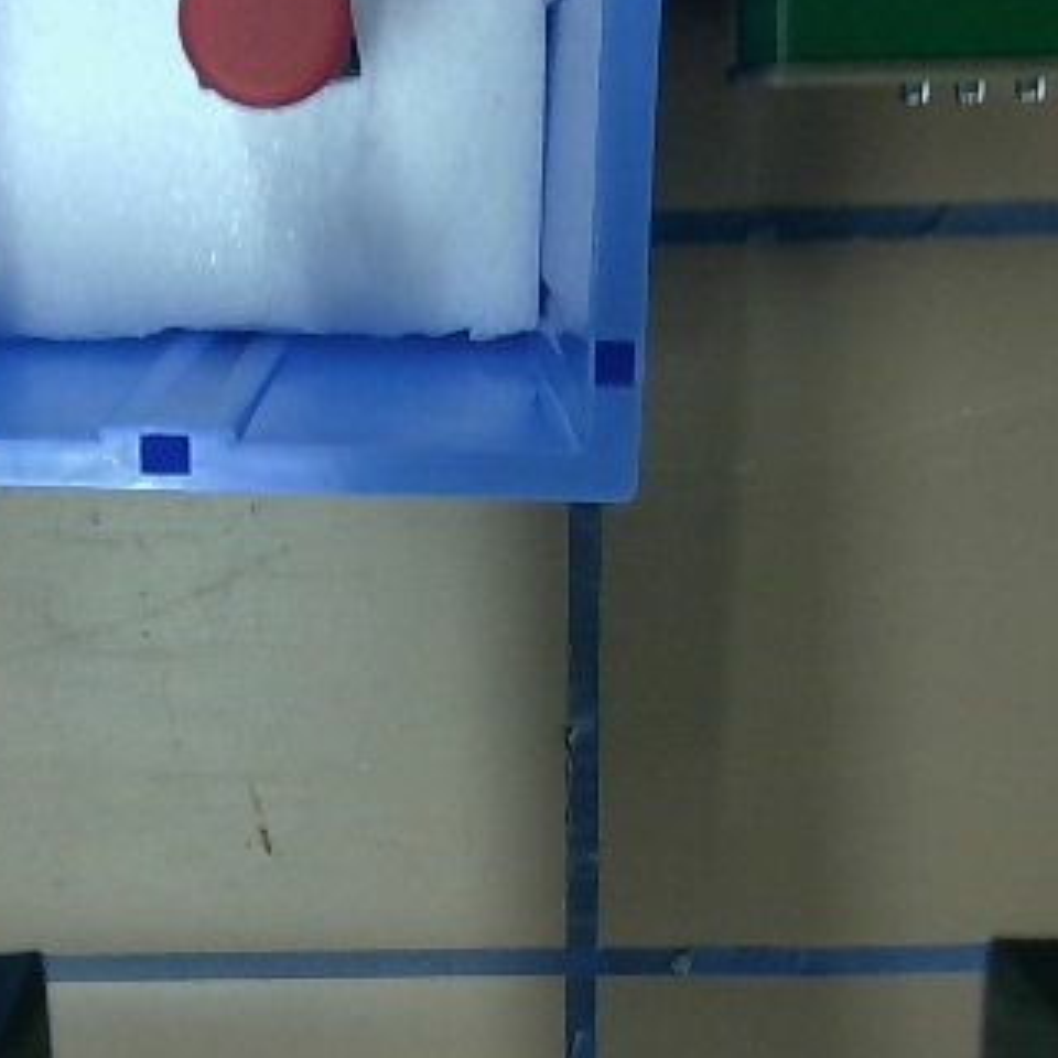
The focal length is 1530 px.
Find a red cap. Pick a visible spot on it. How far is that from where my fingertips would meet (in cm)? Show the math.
Where the fingertips would meet: pixel (504, 989), depth ≈ 16.0 cm
Red cap: pixel (262, 4), depth ≈ 33.2 cm
Ahead = object depth - fingertip depth = 33.2 - 16.0 = 17.2 cm
Right of the fingertips ≈ -3.9 cm
Down from the fingertips ≈ -15.2 cm
Total distance = √(ahead² + right² + down²) = √(17.2² + (-3.9)² + (-15.2)²) = 23.3 cm
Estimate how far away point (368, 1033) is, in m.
0.504
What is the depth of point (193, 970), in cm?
50.0
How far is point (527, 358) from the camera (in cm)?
41.5
